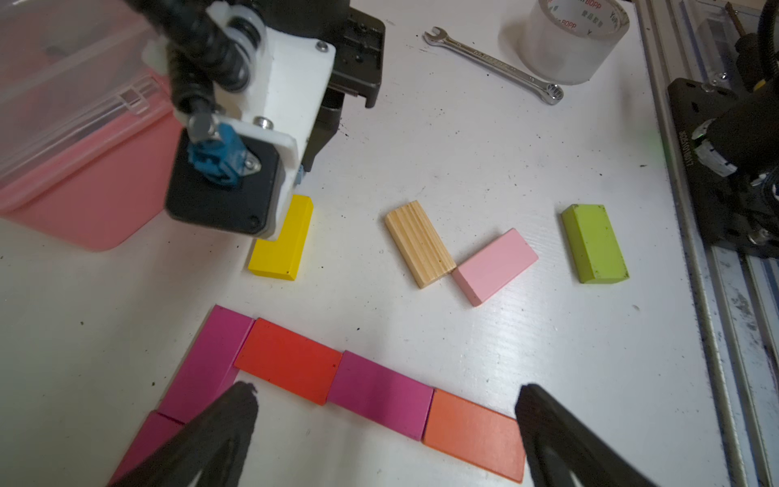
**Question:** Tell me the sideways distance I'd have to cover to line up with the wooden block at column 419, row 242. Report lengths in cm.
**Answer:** 2.3 cm to the right

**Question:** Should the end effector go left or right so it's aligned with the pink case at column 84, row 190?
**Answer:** left

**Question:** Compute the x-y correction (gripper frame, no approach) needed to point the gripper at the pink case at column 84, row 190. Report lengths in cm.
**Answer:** 17.8 cm to the left, 4.2 cm up

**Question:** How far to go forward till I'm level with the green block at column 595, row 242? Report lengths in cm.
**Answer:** 12.6 cm

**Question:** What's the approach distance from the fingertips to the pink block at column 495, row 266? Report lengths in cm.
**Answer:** 10.7 cm

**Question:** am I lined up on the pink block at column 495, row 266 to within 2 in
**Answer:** no

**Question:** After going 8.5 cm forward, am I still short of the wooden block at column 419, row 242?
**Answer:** yes

